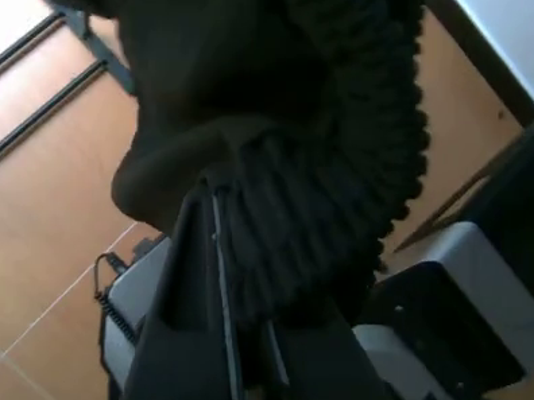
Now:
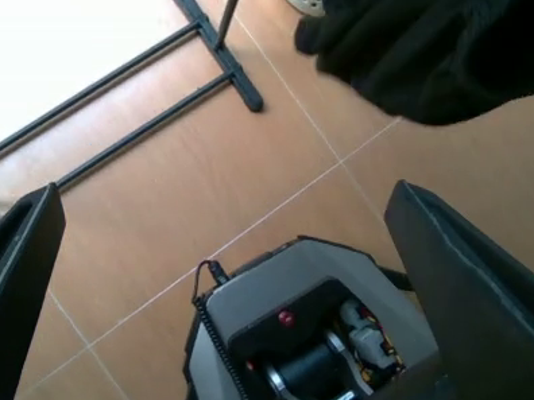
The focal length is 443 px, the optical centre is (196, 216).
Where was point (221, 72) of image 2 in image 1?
[94, 59]
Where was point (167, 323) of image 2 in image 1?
[80, 318]
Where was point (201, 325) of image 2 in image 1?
[108, 318]
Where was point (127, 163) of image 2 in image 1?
[10, 166]
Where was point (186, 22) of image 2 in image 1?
[48, 11]
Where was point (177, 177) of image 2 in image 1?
[65, 172]
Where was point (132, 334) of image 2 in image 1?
[46, 336]
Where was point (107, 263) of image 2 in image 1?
[7, 270]
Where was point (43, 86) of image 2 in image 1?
out of view
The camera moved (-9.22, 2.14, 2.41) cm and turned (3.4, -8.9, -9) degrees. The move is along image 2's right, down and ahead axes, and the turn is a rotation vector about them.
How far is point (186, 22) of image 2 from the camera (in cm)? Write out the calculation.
In image 1: (48, 11)
Lens distortion: small
Corrected for the turn = (48, 11) rotated by (-3.4, 8.9, 9) degrees = (153, 34)
Parallax in x = 153 - 186 = -33 px
Pixels from centre = 153 - 196 = -43 px
Depth = (focal length * move right - pixels from centre * move ahead) / parallax = (443 * (-9.22) - (-43) * 2.41) / (-33) = (-4084.46 - (-103.63)) / (-33) = -3980.83 / (-33) = 120.6 cm
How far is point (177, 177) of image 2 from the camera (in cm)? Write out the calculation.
In image 1: (65, 172)
Lens distortion: small
Corrected for the turn = (65, 172) rotated by (-3.4, 8.9, 9) degrees = (143, 185)
Parallax in x = 143 - 177 = -34 px
Pixels from centre = 143 - 196 = -53 px
Depth = (focal length * move right - pixels from centre * move ahead) / parallax = (443 * (-9.22) - (-53) * 2.41) / (-34) = (-4084.46 - (-127.73)) / (-34) = -3956.73 / (-34) = 116.4 cm
